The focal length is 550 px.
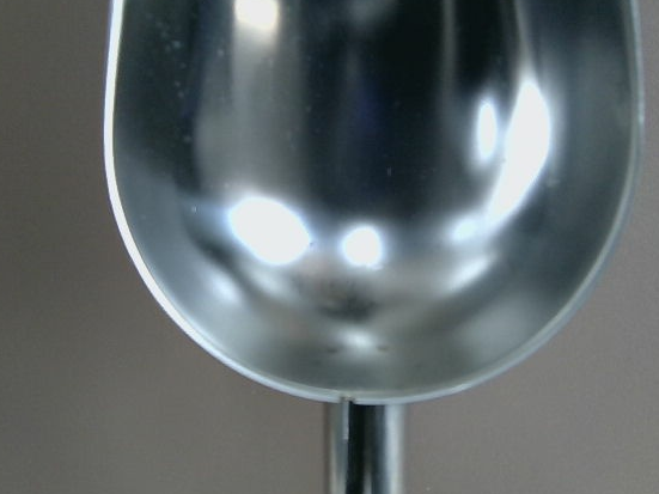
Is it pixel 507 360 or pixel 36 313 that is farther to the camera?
pixel 36 313

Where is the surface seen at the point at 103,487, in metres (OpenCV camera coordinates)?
(-0.115, 0.122, 0.276)

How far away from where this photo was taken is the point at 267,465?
270 millimetres

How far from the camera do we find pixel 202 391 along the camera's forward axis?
26.0cm

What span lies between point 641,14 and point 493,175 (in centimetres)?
13.2

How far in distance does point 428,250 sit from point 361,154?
28 mm

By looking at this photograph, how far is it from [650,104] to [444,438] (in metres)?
0.17

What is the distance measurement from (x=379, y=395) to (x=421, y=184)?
5.2cm

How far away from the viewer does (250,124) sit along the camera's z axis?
0.13 meters

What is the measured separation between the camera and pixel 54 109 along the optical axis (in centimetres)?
22.9

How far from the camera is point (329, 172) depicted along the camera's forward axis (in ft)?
0.44

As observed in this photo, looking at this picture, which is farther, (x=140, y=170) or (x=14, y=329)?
(x=14, y=329)

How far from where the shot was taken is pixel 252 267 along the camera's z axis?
134 millimetres

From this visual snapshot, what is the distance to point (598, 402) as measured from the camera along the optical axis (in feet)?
0.84

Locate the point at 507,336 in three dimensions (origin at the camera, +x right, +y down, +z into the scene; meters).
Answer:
(0.040, 0.020, 0.126)

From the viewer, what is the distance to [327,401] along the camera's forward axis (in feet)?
0.38

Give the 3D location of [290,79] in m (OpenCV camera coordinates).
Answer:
(-0.010, -0.040, 0.133)

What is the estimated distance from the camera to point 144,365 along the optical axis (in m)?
0.26

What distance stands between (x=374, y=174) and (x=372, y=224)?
1.2 centimetres

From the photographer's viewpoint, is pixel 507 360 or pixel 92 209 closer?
pixel 507 360

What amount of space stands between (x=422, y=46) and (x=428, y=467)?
20.5 cm
